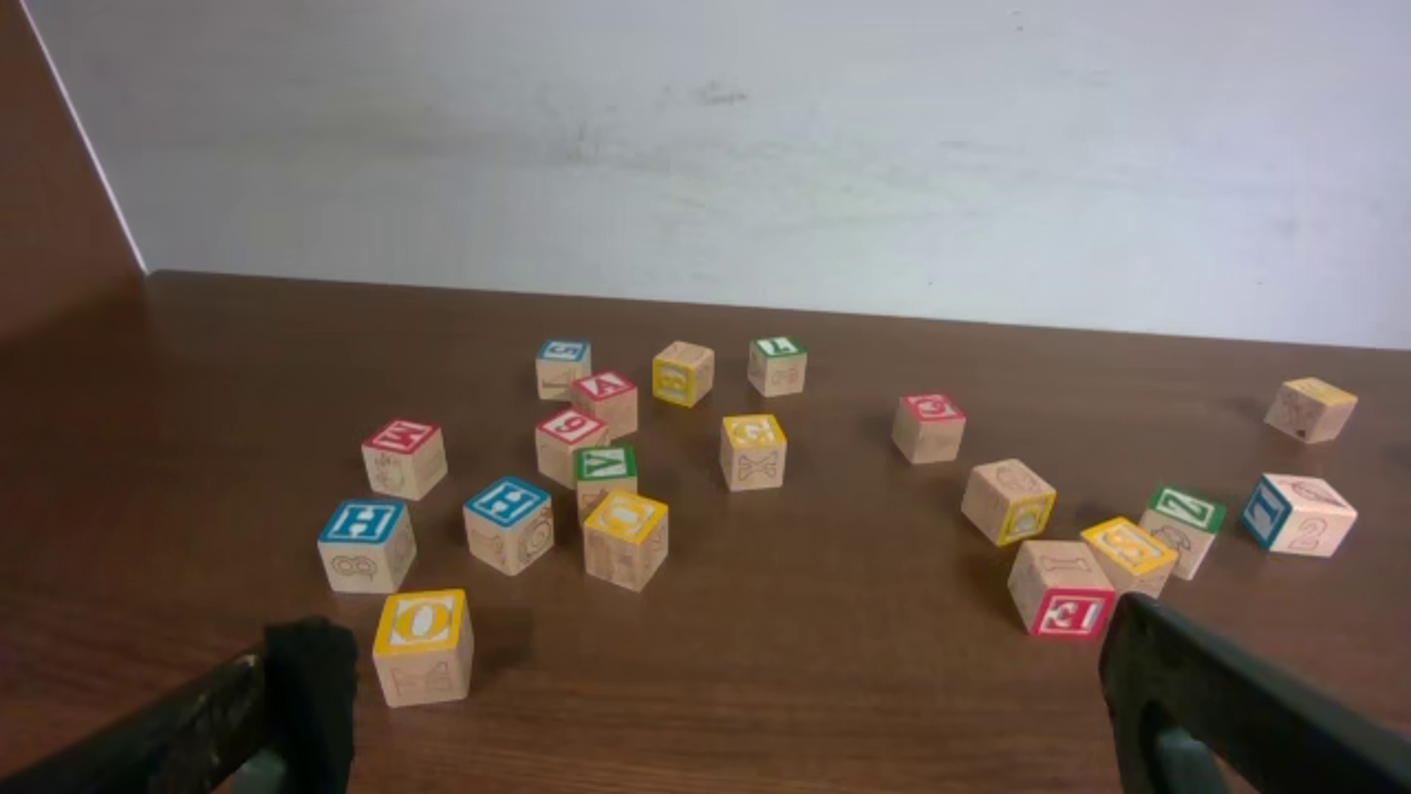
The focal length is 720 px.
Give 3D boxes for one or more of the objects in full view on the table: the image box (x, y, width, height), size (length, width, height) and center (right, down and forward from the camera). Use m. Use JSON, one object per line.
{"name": "wooden alphabet block", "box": [584, 492, 84, 99], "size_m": [0.032, 0.029, 0.031], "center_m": [-0.036, 0.069, 0.337]}

